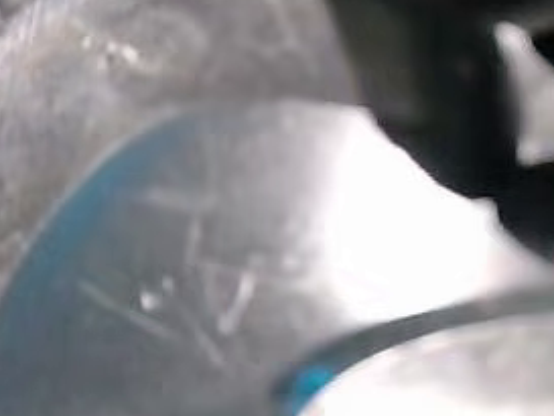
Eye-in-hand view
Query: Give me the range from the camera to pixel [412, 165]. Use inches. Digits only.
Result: 3.3
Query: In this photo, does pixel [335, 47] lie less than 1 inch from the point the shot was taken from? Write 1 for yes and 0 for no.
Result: 0
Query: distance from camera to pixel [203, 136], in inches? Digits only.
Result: 2.9
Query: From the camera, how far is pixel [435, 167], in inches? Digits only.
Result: 3.4
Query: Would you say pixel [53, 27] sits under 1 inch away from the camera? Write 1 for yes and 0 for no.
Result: 0
